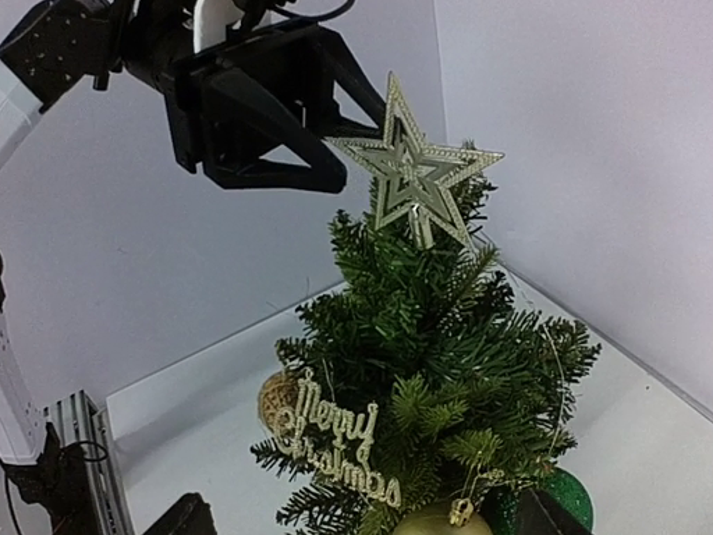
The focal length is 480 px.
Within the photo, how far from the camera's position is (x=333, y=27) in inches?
24.58

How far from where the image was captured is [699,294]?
0.48 metres

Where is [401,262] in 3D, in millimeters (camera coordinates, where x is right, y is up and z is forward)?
(26, 3, 274)

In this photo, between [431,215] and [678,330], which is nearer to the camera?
[431,215]

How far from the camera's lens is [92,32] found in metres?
0.24

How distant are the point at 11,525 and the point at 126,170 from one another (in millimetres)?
553

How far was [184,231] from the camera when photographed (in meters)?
0.66

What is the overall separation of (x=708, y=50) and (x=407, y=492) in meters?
0.49

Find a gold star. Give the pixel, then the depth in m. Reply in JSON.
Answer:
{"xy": [414, 165], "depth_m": 0.218}

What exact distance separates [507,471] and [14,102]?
1.227 feet

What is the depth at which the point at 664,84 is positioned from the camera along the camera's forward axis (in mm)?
424

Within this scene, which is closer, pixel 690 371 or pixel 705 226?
pixel 705 226

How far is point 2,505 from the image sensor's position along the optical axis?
54.1 cm

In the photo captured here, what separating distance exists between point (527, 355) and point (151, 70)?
11.42 inches

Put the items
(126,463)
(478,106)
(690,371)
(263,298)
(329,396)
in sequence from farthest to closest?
(263,298), (478,106), (126,463), (690,371), (329,396)

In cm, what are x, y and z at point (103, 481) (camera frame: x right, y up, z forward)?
(-36.2, -30.2, 57.2)

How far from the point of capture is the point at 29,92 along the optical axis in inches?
9.70

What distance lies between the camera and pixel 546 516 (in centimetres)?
7.7

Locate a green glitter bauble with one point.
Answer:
[566, 499]

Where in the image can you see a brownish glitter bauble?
(276, 399)
